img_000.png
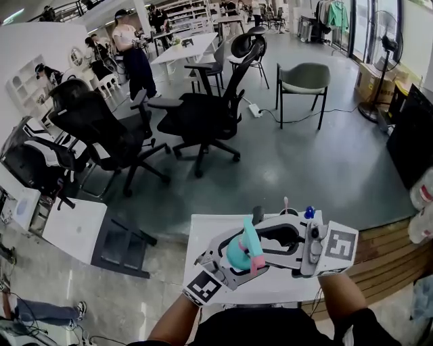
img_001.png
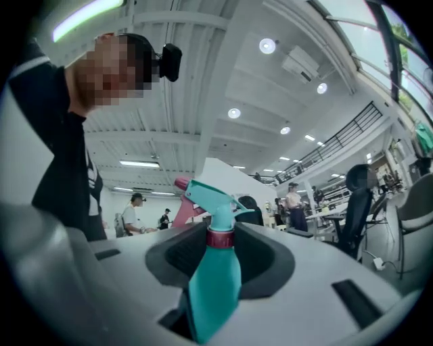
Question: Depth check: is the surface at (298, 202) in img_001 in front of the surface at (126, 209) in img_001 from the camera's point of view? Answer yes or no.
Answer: no

